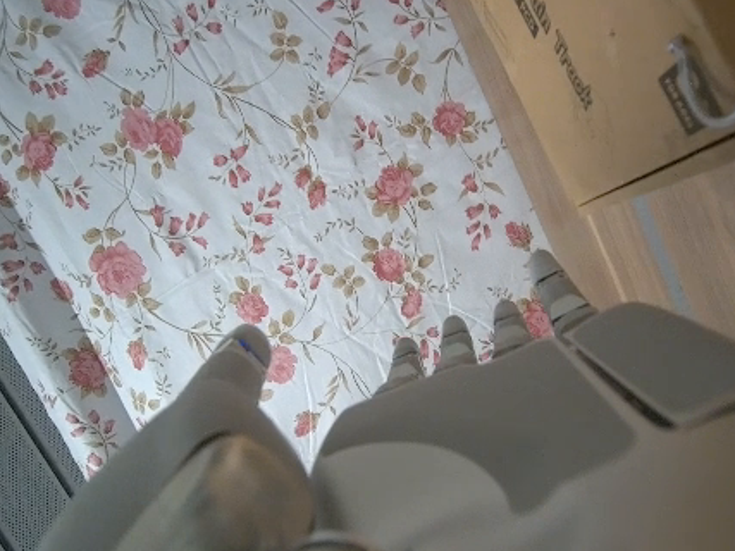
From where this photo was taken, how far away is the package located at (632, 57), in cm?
Around 13cm.
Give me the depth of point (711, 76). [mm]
Around 104mm.
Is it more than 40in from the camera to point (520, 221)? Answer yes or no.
No.
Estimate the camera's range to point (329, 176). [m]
Around 0.58m.
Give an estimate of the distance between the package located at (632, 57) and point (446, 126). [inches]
Around 17in.
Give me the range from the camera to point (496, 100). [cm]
Around 50cm.
